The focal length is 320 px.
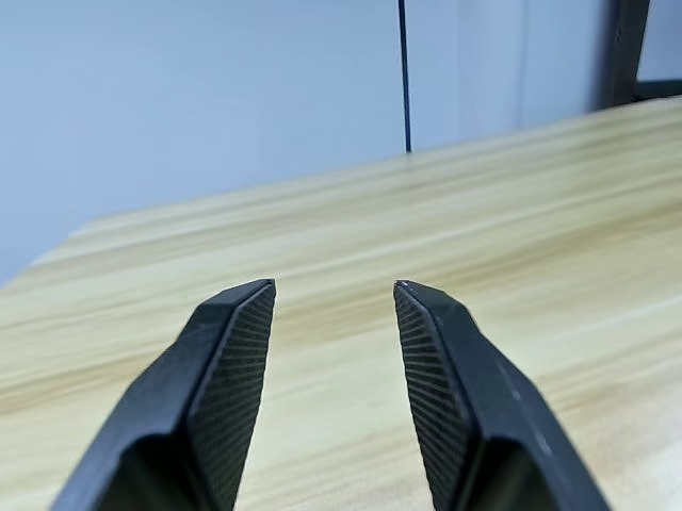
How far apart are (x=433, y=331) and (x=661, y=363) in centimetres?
24.2

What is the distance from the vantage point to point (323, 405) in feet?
0.721

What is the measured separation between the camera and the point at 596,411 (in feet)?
0.624

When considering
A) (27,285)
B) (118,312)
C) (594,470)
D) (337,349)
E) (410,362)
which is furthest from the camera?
(27,285)

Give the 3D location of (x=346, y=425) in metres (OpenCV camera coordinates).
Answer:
(0.003, 0.097, 0.204)

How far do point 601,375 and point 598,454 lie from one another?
5.9 cm

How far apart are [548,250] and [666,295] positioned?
106mm

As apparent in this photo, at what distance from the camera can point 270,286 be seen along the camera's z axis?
0.316 feet

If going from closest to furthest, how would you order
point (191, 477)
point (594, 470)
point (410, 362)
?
point (191, 477) → point (410, 362) → point (594, 470)

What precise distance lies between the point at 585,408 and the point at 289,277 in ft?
0.969

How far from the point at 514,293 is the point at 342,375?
0.176 meters

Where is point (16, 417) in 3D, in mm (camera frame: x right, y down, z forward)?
(-261, 117, 254)

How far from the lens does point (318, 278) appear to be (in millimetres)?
374

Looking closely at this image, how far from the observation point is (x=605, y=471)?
16.3 cm

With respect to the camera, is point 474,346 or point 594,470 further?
point 594,470

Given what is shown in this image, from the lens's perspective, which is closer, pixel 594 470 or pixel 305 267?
pixel 594 470

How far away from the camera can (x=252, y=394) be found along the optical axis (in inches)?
3.12

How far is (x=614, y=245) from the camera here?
337mm

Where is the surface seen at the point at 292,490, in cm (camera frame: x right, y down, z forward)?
(-2.7, 11.8, 17.5)

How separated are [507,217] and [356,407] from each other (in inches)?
13.79

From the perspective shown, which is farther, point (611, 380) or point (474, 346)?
point (611, 380)

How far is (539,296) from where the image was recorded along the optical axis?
285 mm

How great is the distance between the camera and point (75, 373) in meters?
0.291
